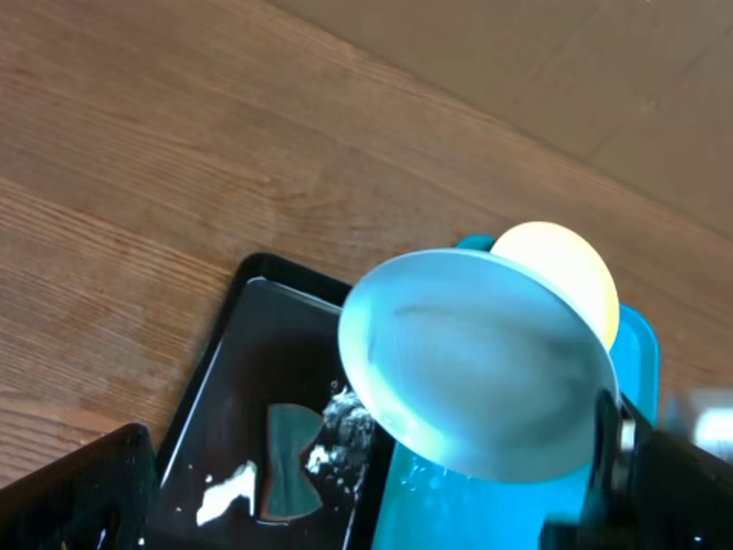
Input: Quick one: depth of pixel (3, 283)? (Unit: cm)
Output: Roughly 43 centimeters from the viewpoint.
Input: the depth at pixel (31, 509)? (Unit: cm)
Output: Somewhere near 7 centimeters.
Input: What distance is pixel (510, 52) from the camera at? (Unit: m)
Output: About 0.62 meters from the camera.
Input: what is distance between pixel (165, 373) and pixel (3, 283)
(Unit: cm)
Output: Around 15 centimeters, point to point.
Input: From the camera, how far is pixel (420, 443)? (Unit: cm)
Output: Approximately 36 centimeters.
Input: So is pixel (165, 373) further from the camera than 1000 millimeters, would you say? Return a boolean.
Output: False
